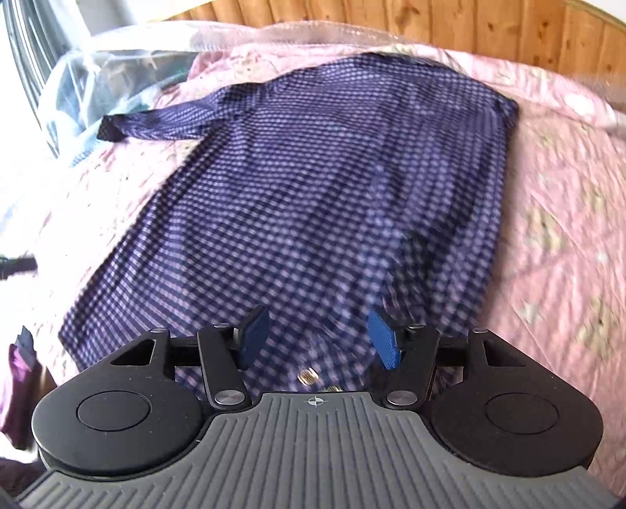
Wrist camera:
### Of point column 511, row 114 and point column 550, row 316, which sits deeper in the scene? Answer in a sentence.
Point column 511, row 114 lies farther out.

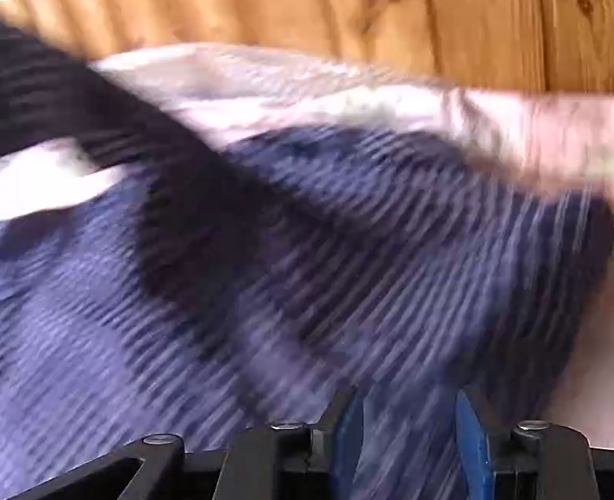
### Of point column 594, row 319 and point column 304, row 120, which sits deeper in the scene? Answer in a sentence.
Point column 304, row 120 lies farther out.

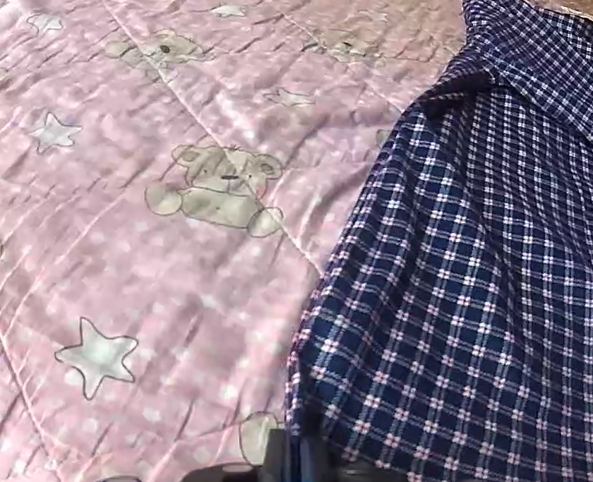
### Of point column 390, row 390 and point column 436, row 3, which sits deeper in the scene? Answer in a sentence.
Point column 436, row 3 lies farther out.

